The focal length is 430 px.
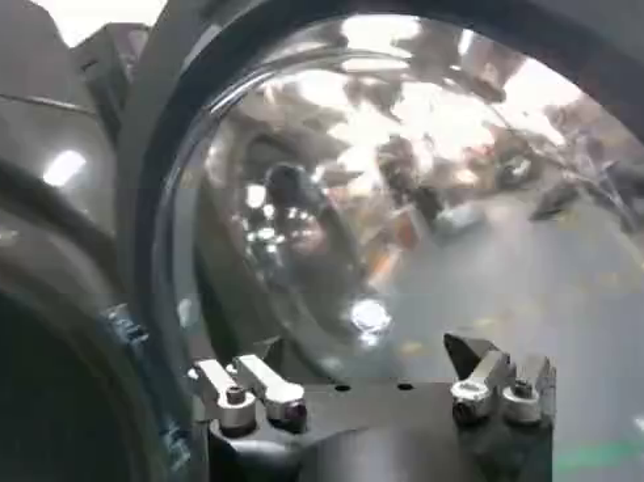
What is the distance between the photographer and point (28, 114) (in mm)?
462

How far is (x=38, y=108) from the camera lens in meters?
0.477

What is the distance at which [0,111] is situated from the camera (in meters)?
0.439

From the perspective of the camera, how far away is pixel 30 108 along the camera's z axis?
1.540 ft

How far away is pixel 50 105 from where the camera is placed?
490mm
